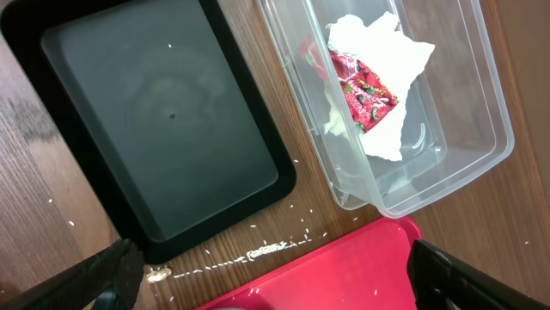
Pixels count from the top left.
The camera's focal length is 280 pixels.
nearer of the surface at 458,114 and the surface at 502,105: The surface at 502,105
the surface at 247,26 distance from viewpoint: 33 cm
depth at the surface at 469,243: 43 cm
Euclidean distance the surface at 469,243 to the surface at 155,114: 49 cm
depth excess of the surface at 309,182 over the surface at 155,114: 5 cm
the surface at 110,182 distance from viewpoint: 29 cm
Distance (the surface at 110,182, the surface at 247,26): 23 cm
